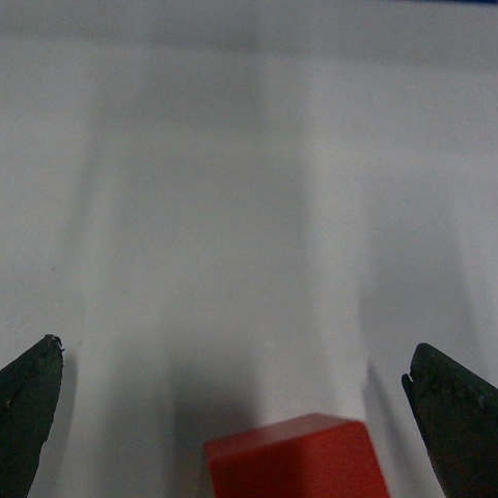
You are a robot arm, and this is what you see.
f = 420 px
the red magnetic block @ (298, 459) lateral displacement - right by 0.5 inches
